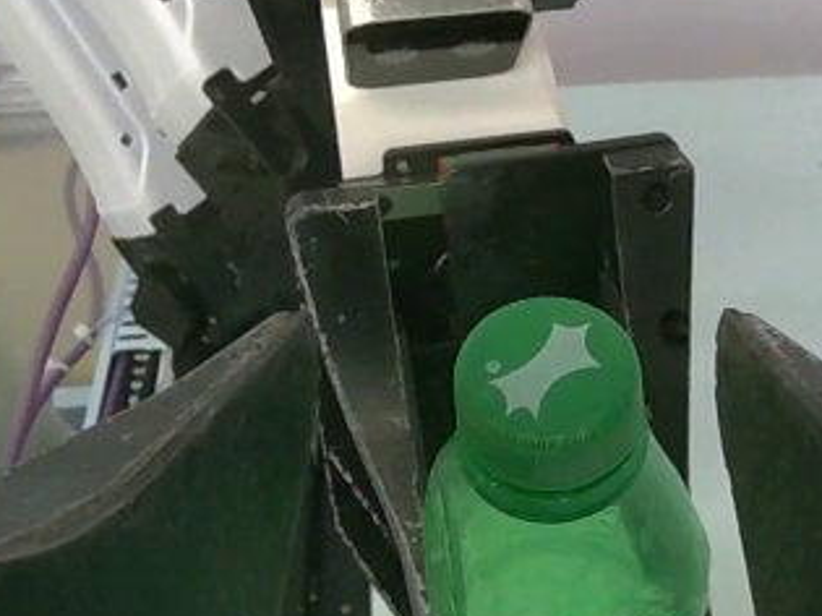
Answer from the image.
Is the gripper opening of 1 cm too narrow to fit around the green cap @ <551, 416>?
Answer:
Yes.
Relative to the green bottle @ <570, 559>, where is the green cap @ <551, 416> along the camera's left/right, up/down and forward/back axes? I need it in cm. Round it.
Answer:
0 cm left, 3 cm up, 2 cm back.
